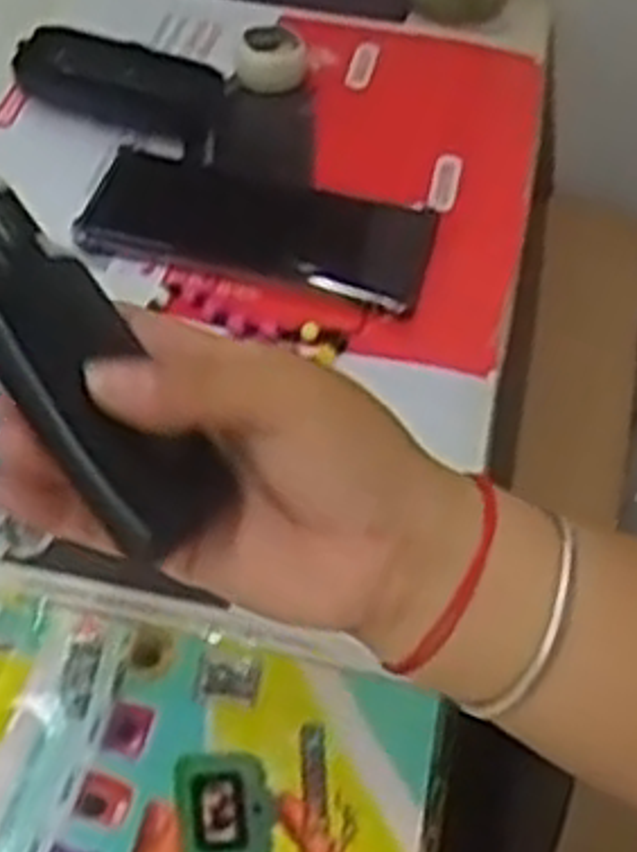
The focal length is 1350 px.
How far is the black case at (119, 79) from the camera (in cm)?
72.6
